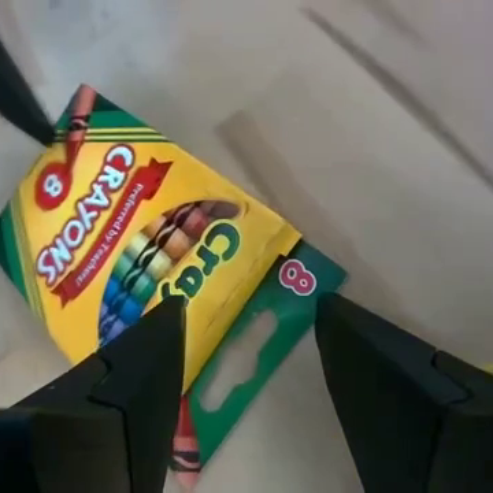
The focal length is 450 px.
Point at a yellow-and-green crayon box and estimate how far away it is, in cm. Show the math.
Pixel: (126, 230)
Edge pixels: (61, 349), (193, 157)
Size in pixels = √((193 − 61)² + (349 − 157)²) = 233 px
Real size ≈ 6.5 cm
Distance = focal length × real size ÷ size in pixels = 450 × 6.5 ÷ 233 = 12.6 cm
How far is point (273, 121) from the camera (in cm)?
12.6
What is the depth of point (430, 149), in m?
0.104
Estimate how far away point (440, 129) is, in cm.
10.4
